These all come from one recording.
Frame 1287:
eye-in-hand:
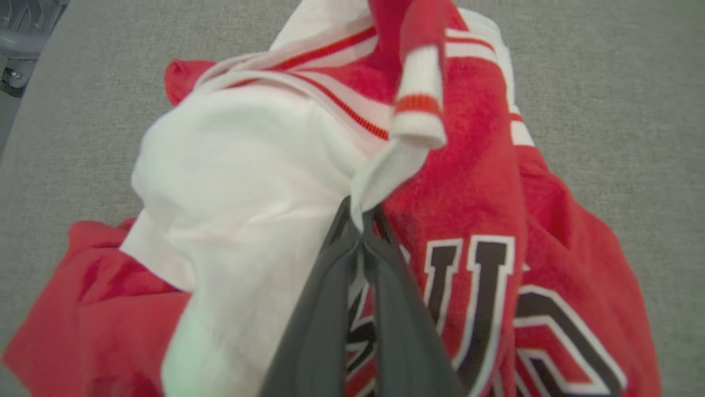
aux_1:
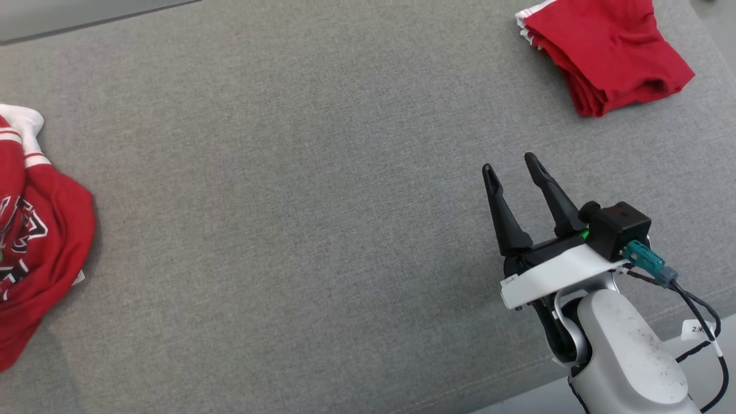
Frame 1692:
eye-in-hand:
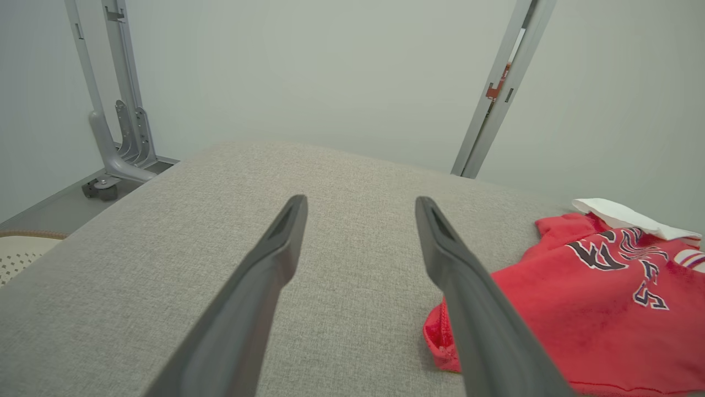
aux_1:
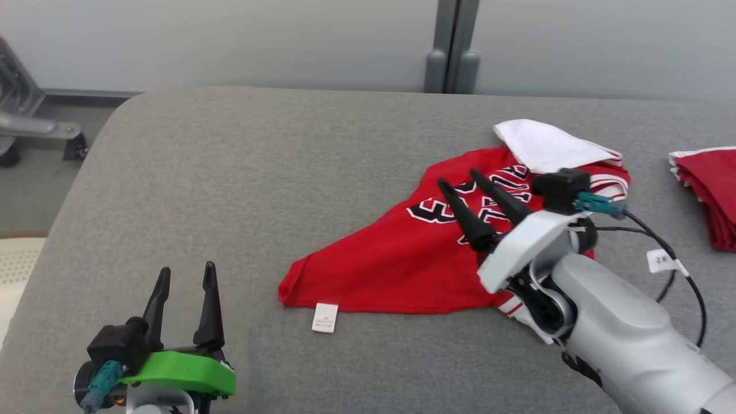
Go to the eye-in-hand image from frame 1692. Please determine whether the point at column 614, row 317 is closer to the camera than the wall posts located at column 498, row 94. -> Yes
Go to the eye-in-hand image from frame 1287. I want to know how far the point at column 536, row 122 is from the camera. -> Close to 13.0 cm.
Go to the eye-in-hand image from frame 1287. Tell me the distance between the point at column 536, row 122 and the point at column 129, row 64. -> Around 22.7 cm.
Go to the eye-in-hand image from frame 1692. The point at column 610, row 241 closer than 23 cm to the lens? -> No
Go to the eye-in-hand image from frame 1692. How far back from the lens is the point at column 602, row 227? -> The point at column 602, row 227 sits about 36.6 cm away.
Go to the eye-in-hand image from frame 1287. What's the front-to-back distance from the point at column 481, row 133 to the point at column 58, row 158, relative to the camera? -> That's about 5.1 cm.
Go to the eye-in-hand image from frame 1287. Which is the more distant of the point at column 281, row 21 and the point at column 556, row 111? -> I'd go with the point at column 281, row 21.
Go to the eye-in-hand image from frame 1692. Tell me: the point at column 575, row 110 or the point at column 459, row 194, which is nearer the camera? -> Should be the point at column 459, row 194.
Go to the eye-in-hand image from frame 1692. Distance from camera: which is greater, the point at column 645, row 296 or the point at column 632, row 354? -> That's the point at column 645, row 296.
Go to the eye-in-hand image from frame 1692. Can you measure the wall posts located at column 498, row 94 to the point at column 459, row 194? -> Somewhere around 42.1 cm.
